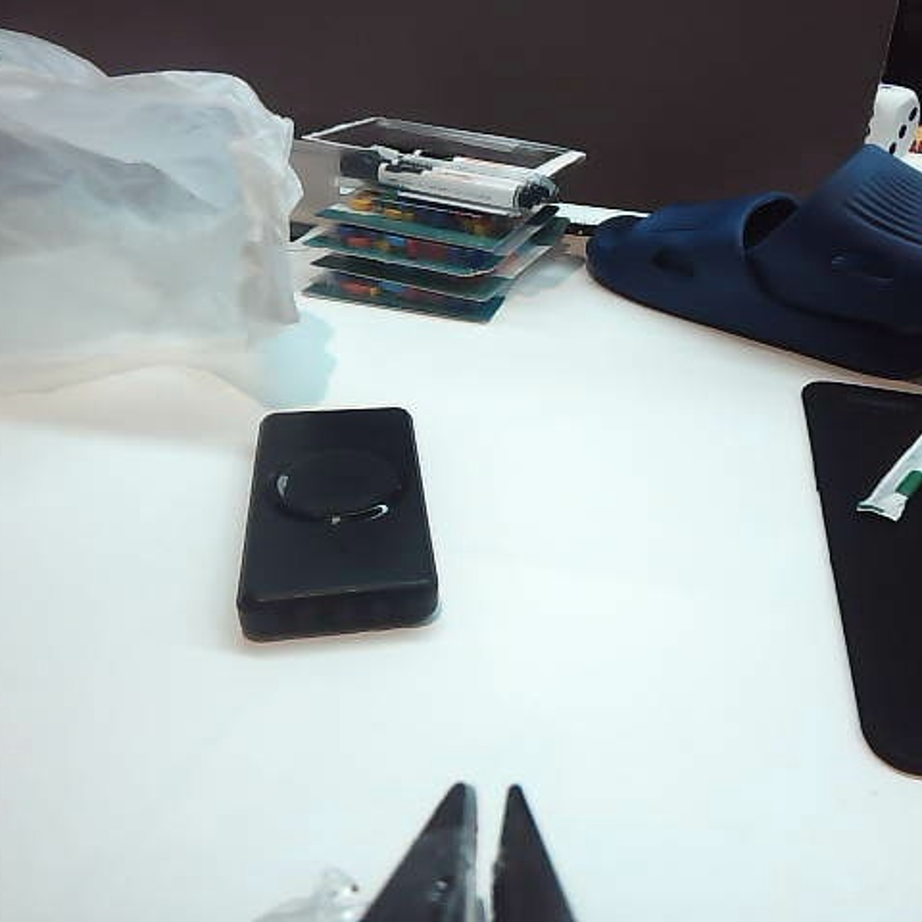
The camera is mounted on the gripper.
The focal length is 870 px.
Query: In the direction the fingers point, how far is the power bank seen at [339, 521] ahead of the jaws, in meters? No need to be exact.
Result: 0.21 m.
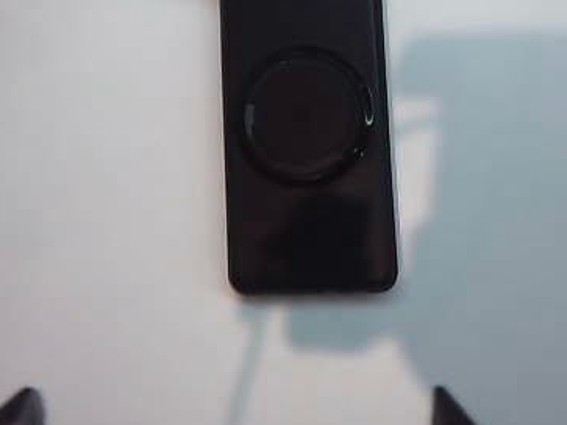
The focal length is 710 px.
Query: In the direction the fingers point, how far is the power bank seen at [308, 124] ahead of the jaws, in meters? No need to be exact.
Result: 0.18 m.
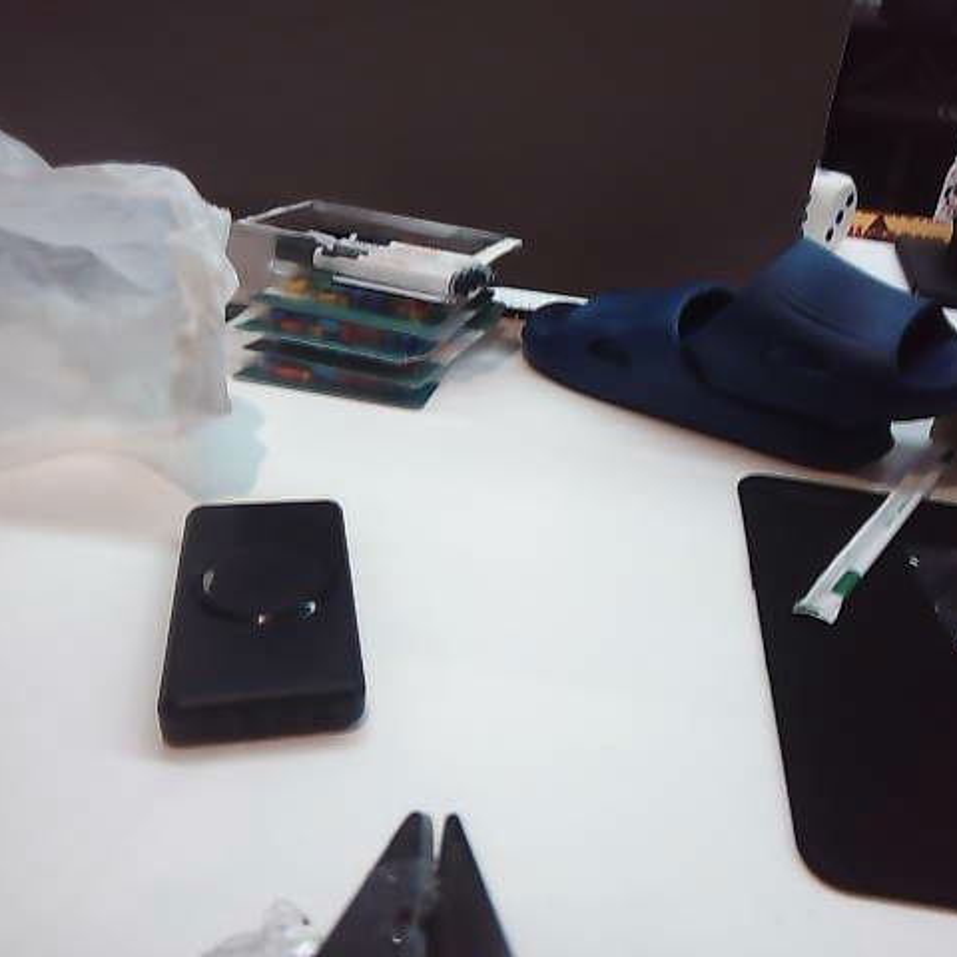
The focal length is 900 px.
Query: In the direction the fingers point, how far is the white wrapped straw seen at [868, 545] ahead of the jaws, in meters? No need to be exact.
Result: 0.32 m.
